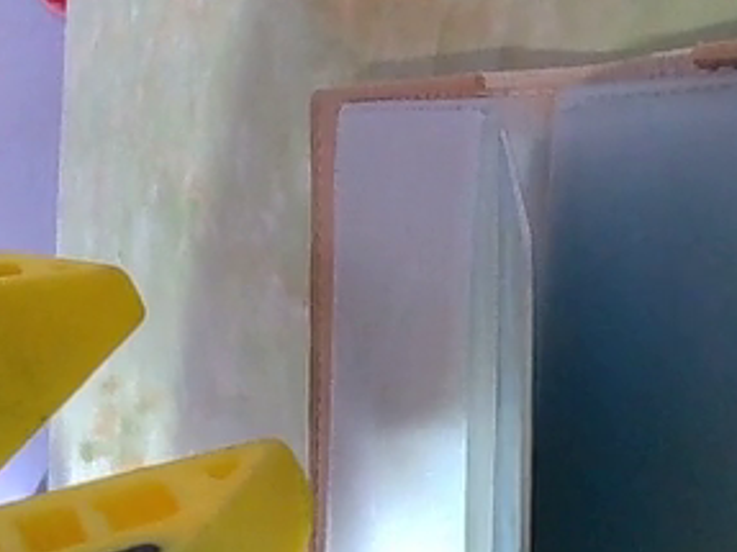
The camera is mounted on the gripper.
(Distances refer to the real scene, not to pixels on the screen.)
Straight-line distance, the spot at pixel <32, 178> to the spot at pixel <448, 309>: 53.9 cm.
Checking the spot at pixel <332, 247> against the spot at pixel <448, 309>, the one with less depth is the spot at pixel <448, 309>.
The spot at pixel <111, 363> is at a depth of 41.6 cm.
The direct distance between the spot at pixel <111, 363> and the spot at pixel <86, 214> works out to 9.7 cm.
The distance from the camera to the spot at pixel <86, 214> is 48.4 cm.
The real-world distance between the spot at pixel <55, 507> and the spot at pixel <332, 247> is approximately 7.1 cm.
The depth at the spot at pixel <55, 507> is 14.5 cm.
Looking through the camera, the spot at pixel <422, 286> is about 15.8 cm away.
